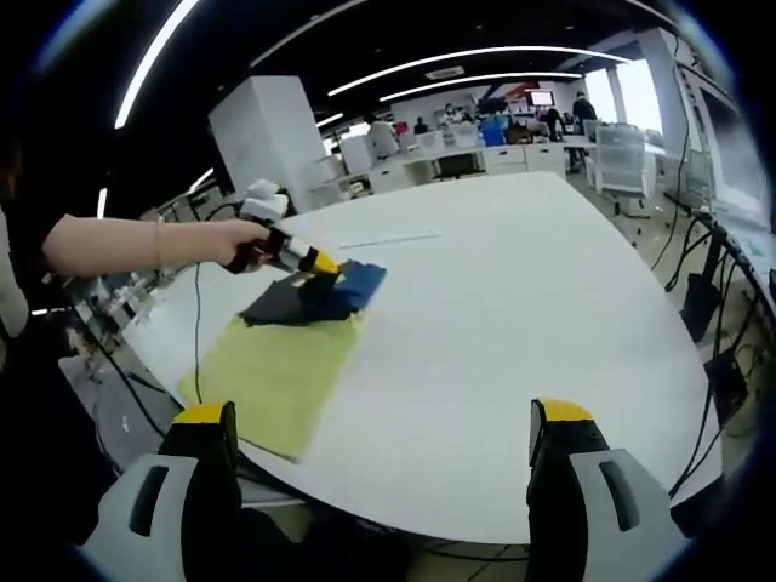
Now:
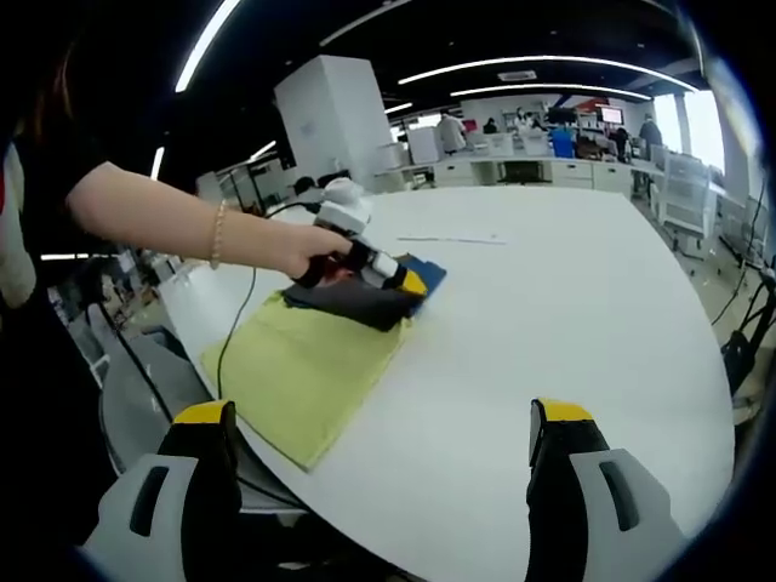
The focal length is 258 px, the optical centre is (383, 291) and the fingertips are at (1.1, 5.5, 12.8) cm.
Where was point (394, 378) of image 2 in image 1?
[354, 370]
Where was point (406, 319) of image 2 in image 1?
[356, 318]
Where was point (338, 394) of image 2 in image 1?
[310, 393]
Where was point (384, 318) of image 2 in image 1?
[335, 320]
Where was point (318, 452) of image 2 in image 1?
[302, 444]
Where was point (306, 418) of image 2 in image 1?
[284, 417]
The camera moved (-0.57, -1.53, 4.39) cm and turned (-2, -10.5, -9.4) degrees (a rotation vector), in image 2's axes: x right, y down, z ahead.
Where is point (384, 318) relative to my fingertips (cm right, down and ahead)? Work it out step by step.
Same point in image 1: (335, 320)
Lens distortion: small
Without the rotation = (335, 320) rotated by (2, 10.5, 9.4) degrees = (379, 306)
Parallax in y = 306 − 318 = -12 px
Pixels from centre = 306 − 291 = 15 px
Depth = (focal length × move down − pixels from centre × move ahead) ÷ parallax = (258 × (-1.53) − 15 × 4.39) ÷ (-12) = (-394.74 − 65.85) ÷ (-12) = -460.59 ÷ (-12) = 38.4 cm
Right of the camera ≈ 0.3 cm
Down from the camera ≈ 3.9 cm
From the fingertips = (right, down, depth) − fingertips = (0.3, 3.9, 38.4) − (1.1, 5.5, 12.8) = (-0.8, -1.6, 25.6) cm
If I closed now, would that point be between the fingertips? no
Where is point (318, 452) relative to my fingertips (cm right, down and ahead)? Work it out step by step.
Same point in image 1: (302, 444)
Lens distortion: too large to triangulate
Estimated depth ≈ 22.6 cm
Right of the camera ≈ -6.8 cm
Down from the camera ≈ 16.9 cm
From the fingertips = (right, down, depth) − fingertips = (-6.8, 16.9, 22.6) − (1.1, 5.5, 12.8) = (-7.9, 11.4, 9.8) cm
If I closed now, would that point be between the fingertips? no
